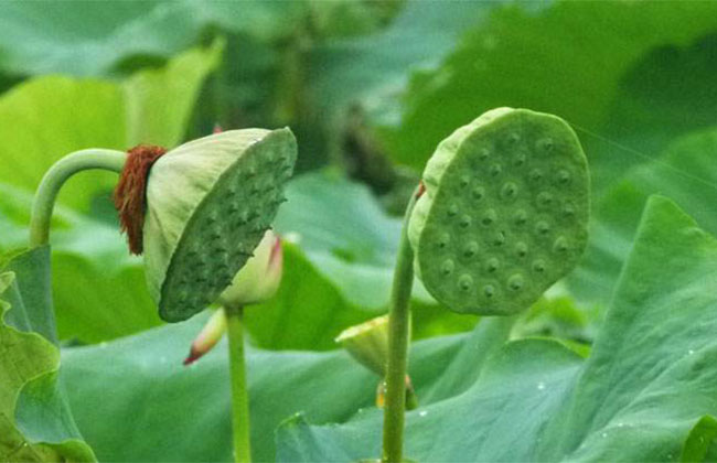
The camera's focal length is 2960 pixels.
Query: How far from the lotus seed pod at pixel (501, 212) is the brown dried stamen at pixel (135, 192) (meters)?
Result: 0.20 meters
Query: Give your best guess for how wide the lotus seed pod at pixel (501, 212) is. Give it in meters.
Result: 0.10 meters
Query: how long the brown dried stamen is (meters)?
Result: 0.05 meters
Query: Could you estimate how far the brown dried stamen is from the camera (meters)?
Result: 1.50 meters
